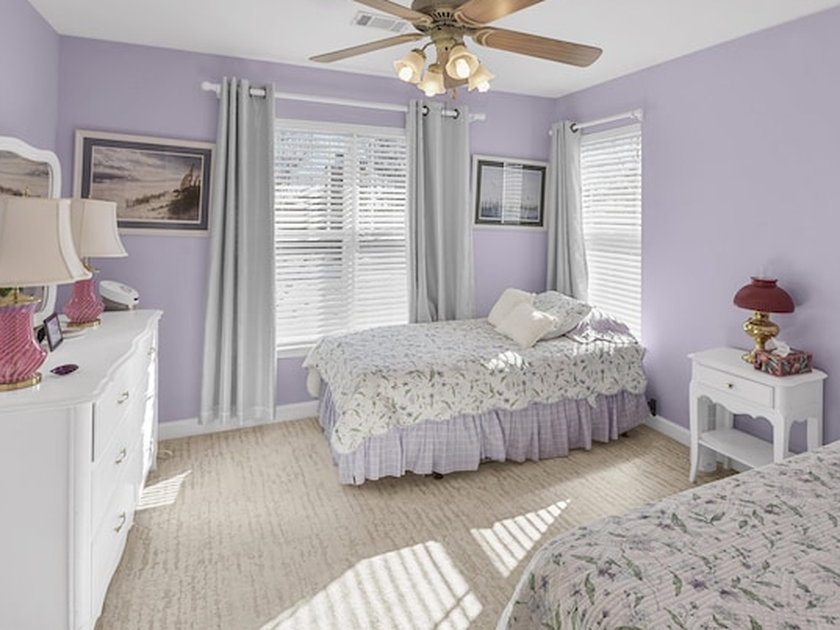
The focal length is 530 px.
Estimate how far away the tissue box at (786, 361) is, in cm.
276.4
